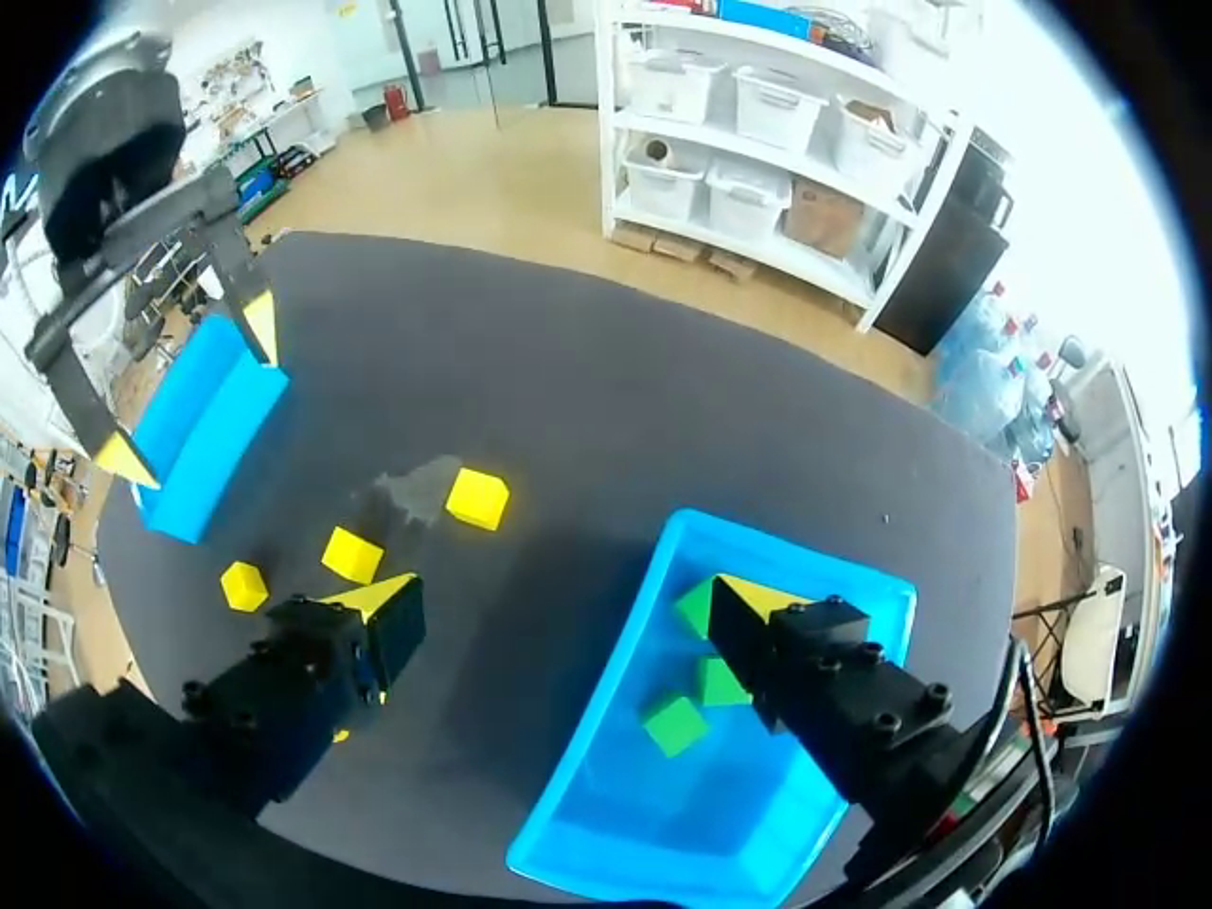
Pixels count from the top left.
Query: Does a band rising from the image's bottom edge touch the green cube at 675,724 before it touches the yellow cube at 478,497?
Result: yes
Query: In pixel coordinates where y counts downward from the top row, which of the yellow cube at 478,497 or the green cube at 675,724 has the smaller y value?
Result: the yellow cube
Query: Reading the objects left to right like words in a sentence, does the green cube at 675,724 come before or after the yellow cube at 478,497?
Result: after
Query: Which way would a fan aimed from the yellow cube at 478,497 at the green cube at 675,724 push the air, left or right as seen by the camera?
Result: right
